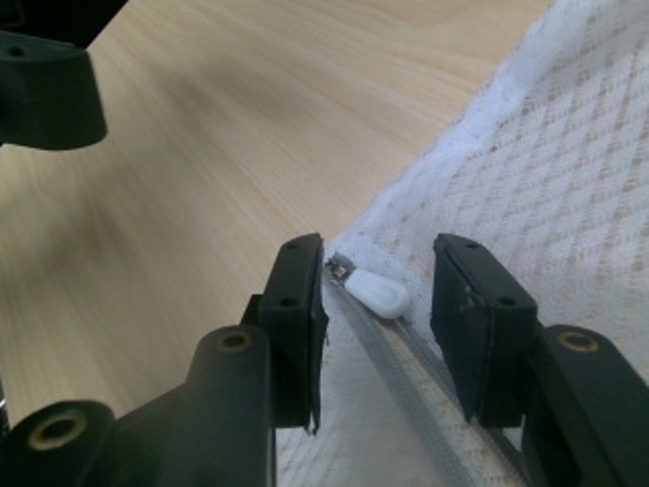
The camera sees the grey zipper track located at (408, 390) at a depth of 5 in.
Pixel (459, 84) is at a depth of 6 in.
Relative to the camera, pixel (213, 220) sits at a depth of 7 in.
